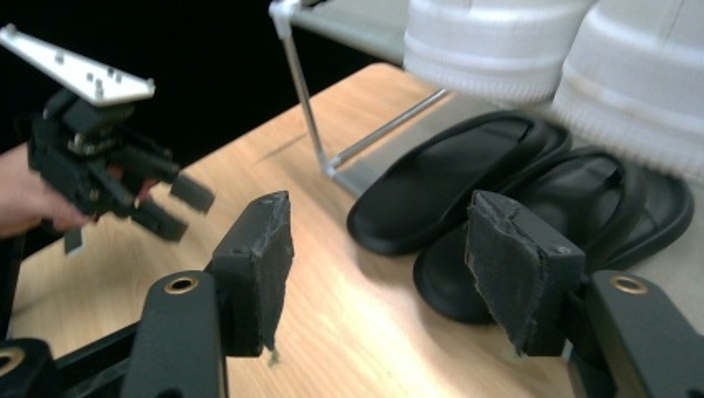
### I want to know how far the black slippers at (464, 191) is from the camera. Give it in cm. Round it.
33

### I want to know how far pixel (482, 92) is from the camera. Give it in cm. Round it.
16

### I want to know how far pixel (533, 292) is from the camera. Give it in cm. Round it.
7

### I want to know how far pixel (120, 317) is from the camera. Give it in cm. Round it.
36

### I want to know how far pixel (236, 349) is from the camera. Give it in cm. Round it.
7

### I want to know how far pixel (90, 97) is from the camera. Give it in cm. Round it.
26

